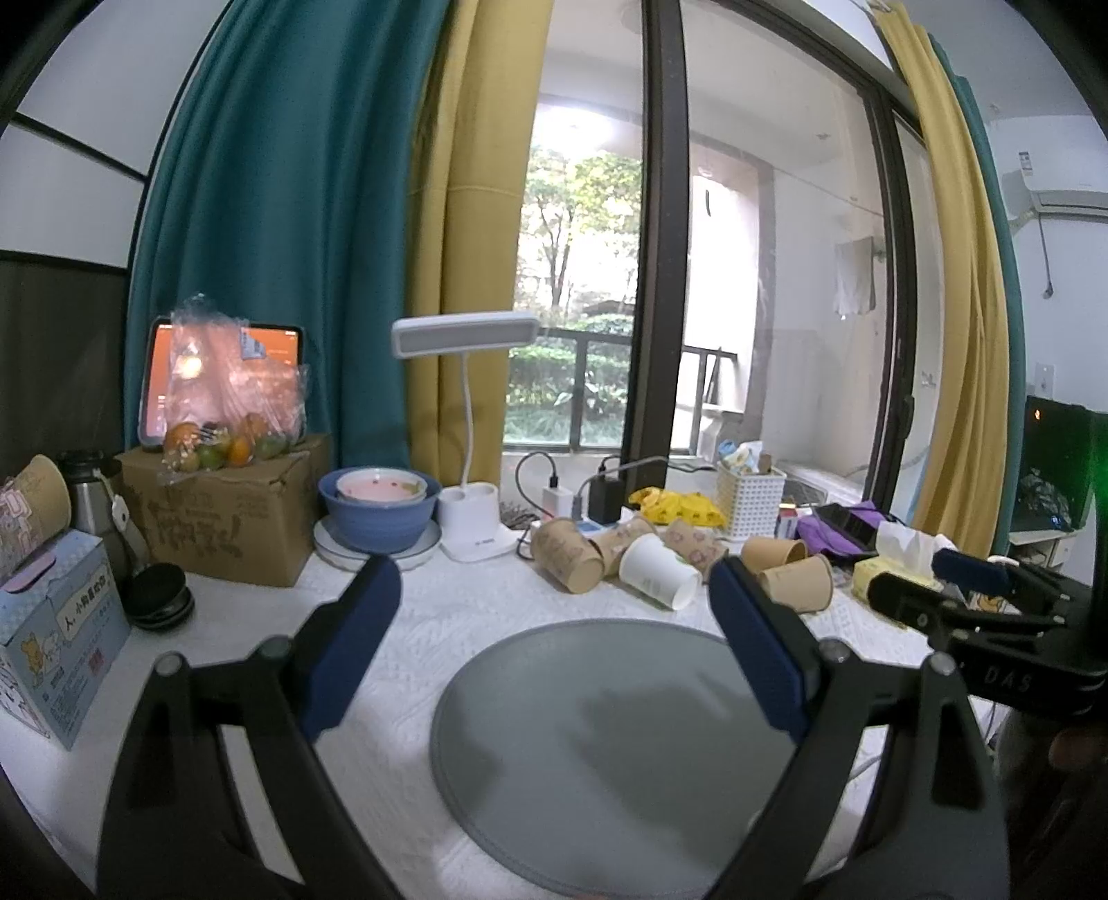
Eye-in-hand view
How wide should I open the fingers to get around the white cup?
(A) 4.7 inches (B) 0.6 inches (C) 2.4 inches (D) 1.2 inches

C

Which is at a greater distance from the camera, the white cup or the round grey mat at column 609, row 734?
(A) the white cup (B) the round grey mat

A

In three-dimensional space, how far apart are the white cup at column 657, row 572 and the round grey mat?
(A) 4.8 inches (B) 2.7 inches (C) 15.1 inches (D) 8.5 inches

D

